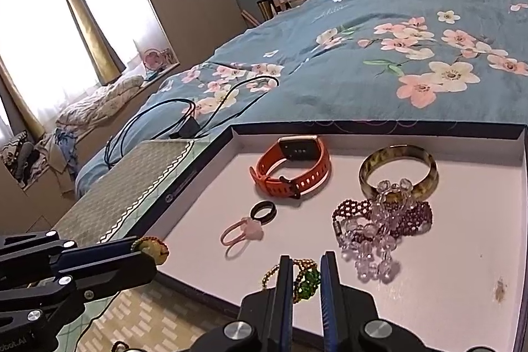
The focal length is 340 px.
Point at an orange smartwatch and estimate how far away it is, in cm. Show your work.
Pixel: (291, 147)
Endpoints: (266, 193), (321, 139)
Span in the image = sqrt((321 - 266)**2 + (193 - 139)**2) = 77 px
Real span ~ 6.8 cm
Distance from the camera = focal length * real span / span in the image = 340 * 6.8 / 77 = 30.0 cm
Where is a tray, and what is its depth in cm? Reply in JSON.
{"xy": [478, 242], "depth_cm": 19.3}
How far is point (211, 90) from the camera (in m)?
0.954
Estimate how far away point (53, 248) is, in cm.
16.1
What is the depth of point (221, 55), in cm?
117.5
